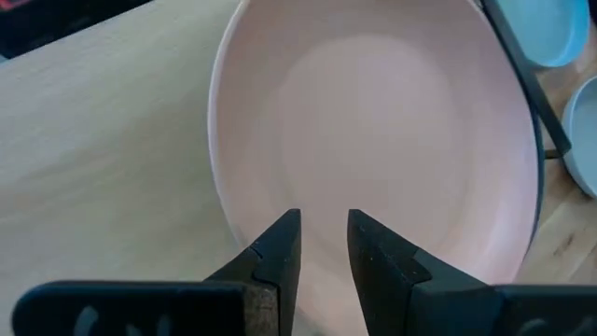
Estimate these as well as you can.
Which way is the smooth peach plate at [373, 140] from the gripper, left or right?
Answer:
right
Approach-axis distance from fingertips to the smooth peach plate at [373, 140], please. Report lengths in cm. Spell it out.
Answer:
nine centimetres
